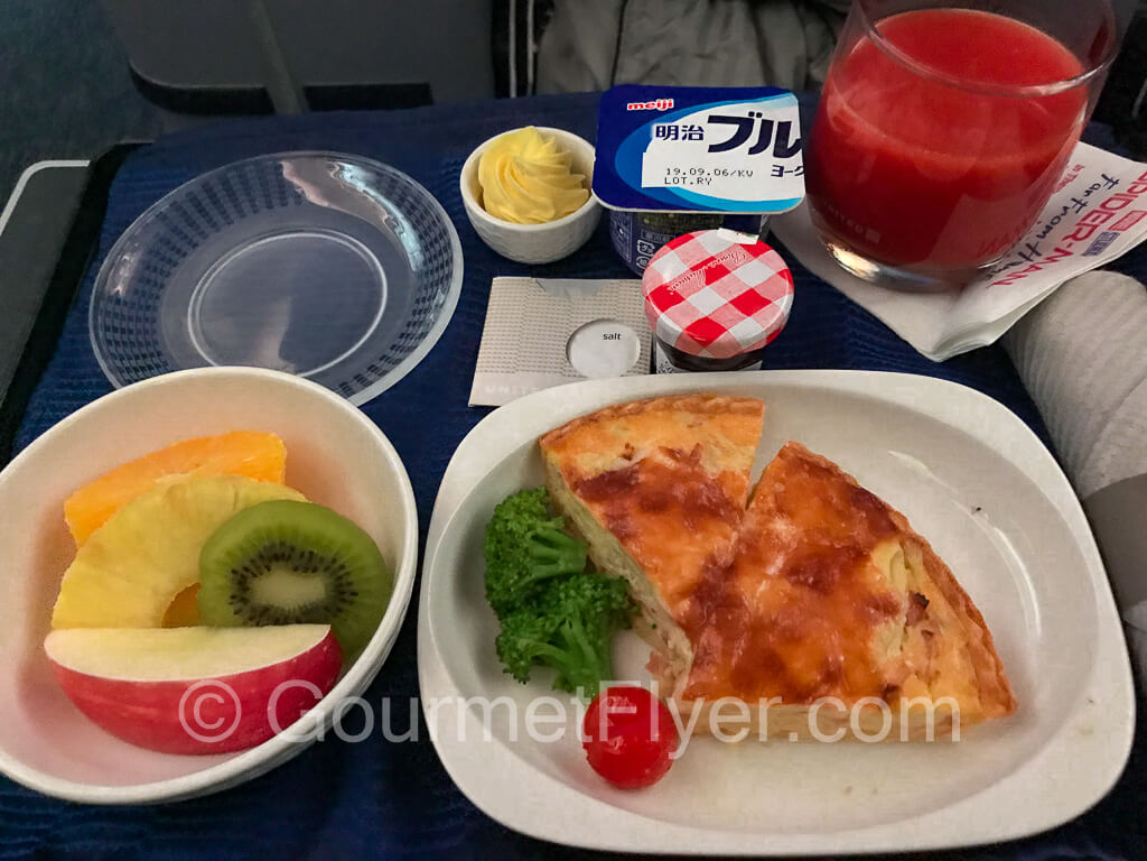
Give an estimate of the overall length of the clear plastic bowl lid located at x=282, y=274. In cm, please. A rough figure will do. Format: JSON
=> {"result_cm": 13}
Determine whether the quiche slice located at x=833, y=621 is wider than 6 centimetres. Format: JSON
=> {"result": true}
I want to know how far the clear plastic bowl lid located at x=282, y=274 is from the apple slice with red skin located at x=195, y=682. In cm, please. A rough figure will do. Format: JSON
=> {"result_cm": 18}
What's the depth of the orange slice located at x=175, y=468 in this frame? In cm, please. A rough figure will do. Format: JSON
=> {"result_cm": 31}
